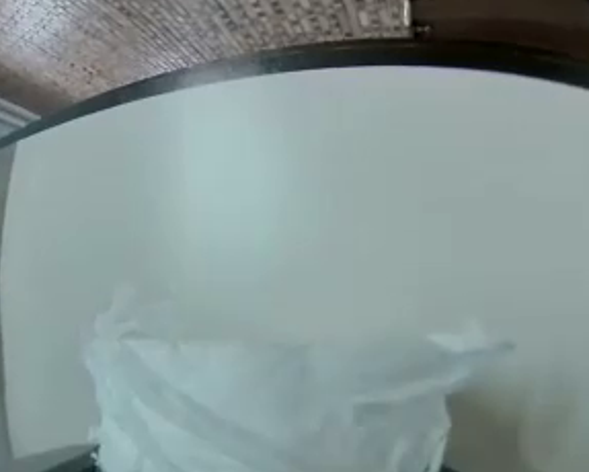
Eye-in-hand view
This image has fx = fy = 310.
Which has the larger distance to the camera, the spot at (376, 23) or the spot at (7, 304)?
The spot at (376, 23).
I'd like the distance from the camera to the spot at (126, 148). (Unit: mm)
Approx. 214 mm.
Less than 1000 mm between the lens and the spot at (109, 62)?
No.
